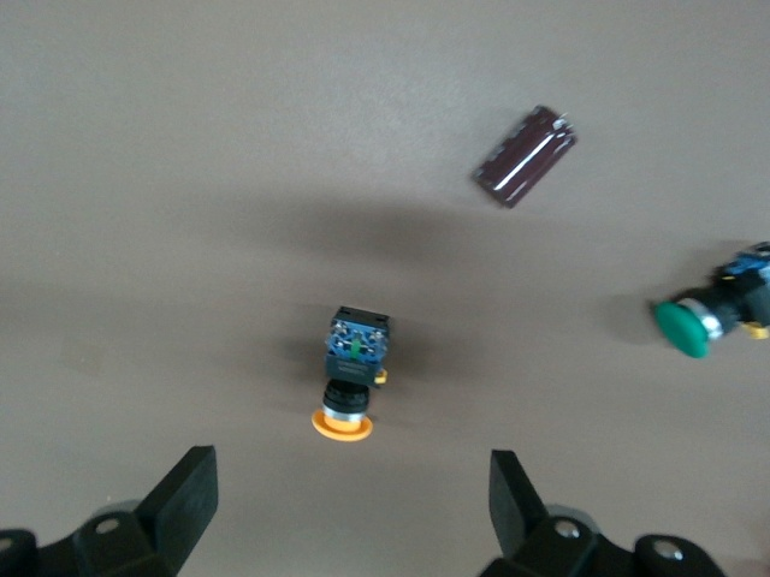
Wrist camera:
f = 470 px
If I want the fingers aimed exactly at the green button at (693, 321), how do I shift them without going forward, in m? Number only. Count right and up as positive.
(+0.19, +0.03)

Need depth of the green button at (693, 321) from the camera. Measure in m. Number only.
0.27

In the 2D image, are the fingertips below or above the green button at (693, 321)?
below

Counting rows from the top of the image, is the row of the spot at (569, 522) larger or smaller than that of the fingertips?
larger

